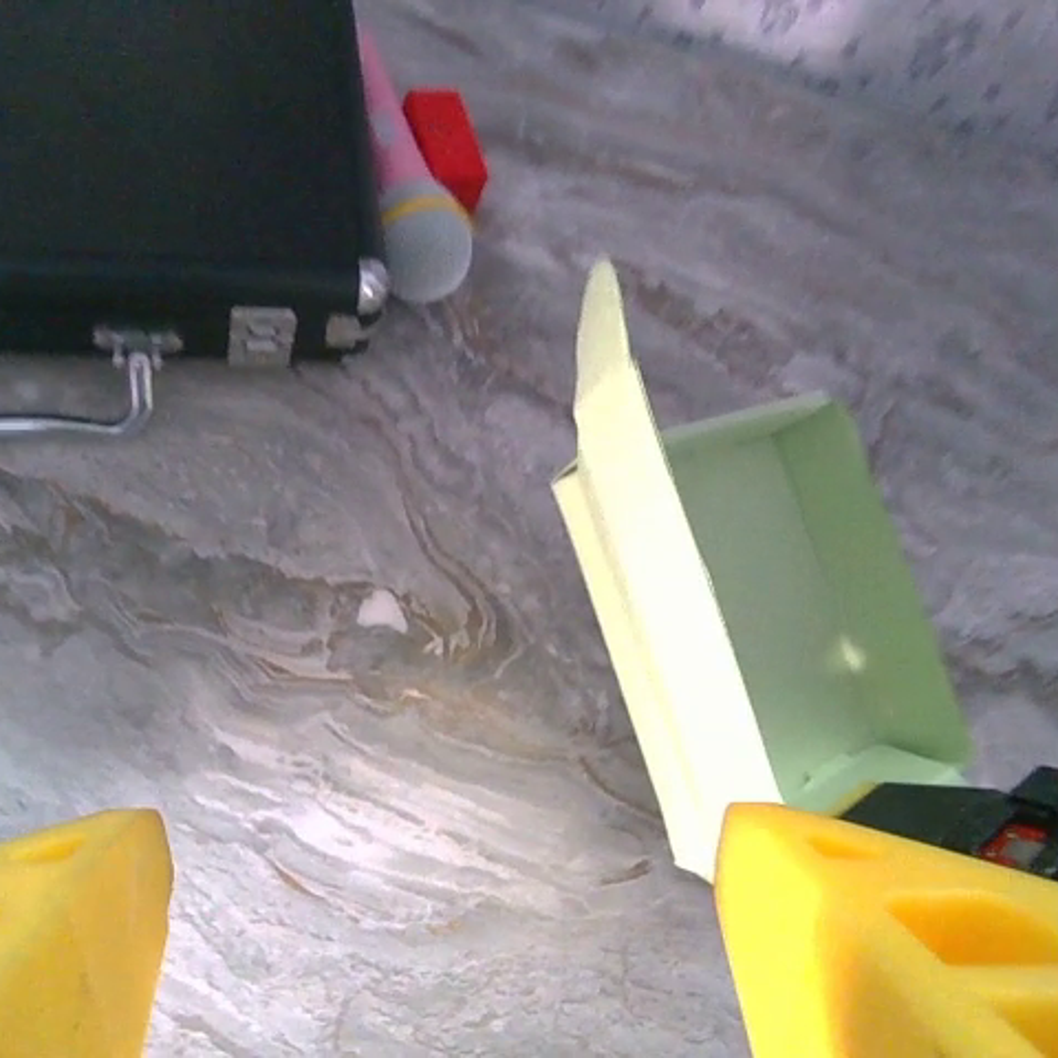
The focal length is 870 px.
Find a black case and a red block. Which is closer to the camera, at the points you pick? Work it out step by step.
Black case: pixel (45, 133), depth ≈ 34.4 cm
Red block: pixel (444, 144), depth ≈ 44.2 cm
Depths: 34.4 < 44.2
Closer: black case
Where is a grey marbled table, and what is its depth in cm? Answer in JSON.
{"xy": [155, 640], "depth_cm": 34.6}
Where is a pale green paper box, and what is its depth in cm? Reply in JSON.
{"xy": [792, 574], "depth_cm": 34.7}
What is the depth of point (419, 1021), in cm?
31.8
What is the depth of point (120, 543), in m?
0.36
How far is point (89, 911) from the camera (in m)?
0.07
